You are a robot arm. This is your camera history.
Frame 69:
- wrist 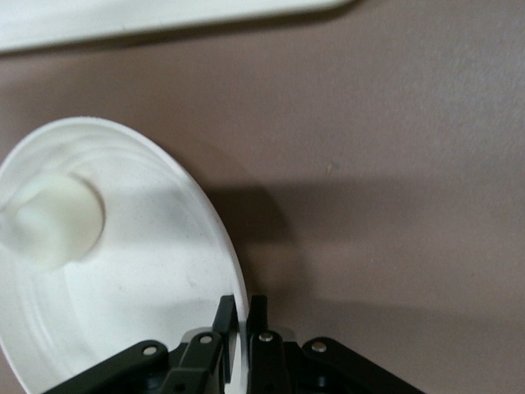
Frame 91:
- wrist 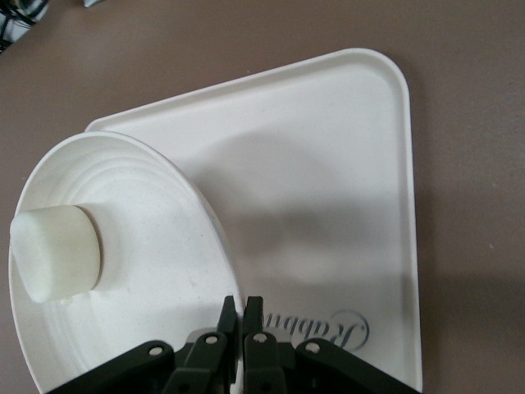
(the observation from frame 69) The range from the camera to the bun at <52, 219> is 18.1 cm.
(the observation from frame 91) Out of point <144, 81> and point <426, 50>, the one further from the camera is point <144, 81>.
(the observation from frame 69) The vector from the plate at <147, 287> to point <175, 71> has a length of 12.5 cm.
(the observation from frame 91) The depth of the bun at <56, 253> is 20.5 cm.
